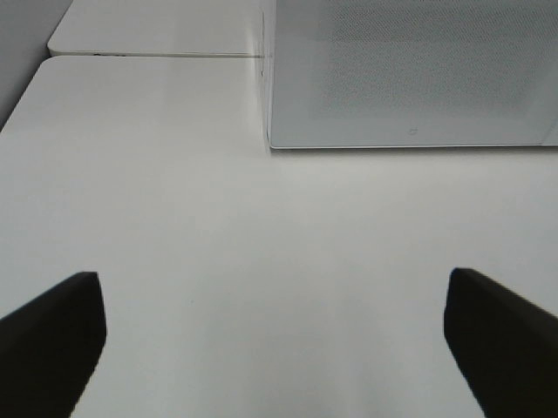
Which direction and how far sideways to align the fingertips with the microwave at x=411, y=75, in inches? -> Right: 5.7 inches
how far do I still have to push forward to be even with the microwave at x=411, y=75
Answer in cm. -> Around 36.4 centimetres
